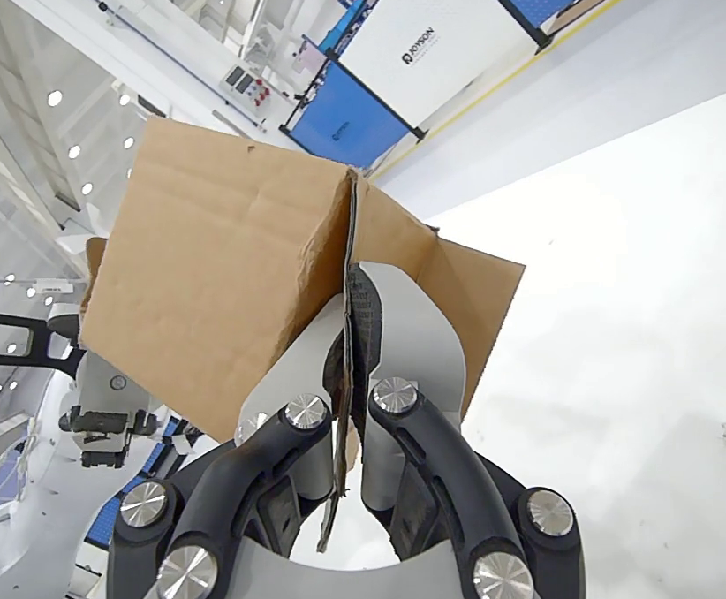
Please tell me the depth of point (155, 363) as seen from the camera. (in cm)

Close to 13.2 centimetres.

What is the distance between the camera and point (374, 8), in cm?

Roughly 310.4 centimetres from the viewpoint.

Point (587, 156) from point (155, 363), distance, in cm?

Roughly 51.1 centimetres in a straight line.

Can you tell how far point (359, 102) is from the camera, in cm?

Around 379.6 centimetres.

Depth of point (147, 260) from the viewer, in cm?

13.9 centimetres from the camera.

depth from camera for point (92, 186)
(in cm)

Point (92, 186) sits about 551.9 centimetres away.

